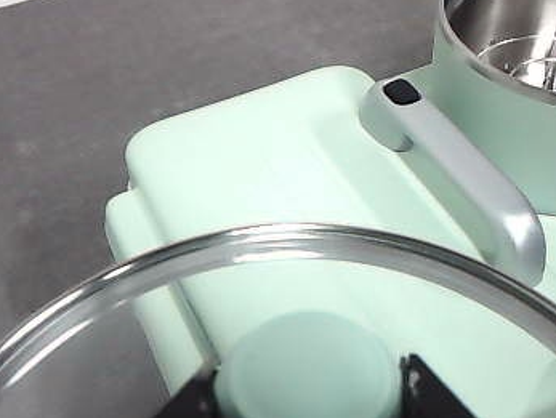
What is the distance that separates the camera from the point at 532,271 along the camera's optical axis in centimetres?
33.9

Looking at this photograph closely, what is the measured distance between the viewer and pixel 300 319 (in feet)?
0.39

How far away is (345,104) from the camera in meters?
0.45

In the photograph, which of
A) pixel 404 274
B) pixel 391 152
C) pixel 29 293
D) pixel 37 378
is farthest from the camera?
pixel 29 293

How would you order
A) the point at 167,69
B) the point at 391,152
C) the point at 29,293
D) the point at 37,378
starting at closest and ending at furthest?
1. the point at 37,378
2. the point at 391,152
3. the point at 29,293
4. the point at 167,69

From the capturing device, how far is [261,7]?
67.4 centimetres

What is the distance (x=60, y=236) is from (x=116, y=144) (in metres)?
0.09

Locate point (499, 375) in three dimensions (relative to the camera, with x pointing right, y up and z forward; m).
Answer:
(0.055, -0.041, 0.179)

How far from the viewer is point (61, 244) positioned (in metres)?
0.49

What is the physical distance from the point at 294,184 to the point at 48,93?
0.29 metres

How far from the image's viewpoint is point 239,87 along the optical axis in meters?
0.60

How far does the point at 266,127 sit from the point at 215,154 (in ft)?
0.12

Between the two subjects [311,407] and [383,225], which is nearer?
[311,407]

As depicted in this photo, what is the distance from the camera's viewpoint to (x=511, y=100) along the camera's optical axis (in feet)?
1.23

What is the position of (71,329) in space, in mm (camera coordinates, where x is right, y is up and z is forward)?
(-50, -29, 179)

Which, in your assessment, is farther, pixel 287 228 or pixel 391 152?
pixel 391 152

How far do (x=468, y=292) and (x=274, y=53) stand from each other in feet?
1.54

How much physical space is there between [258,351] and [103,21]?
0.60 metres

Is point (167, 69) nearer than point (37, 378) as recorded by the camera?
No

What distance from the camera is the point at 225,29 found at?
652 mm

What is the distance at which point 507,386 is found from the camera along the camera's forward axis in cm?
17.8

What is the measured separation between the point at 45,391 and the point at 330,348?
86mm

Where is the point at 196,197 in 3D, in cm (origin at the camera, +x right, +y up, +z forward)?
(-4.4, 0.6, 39.8)
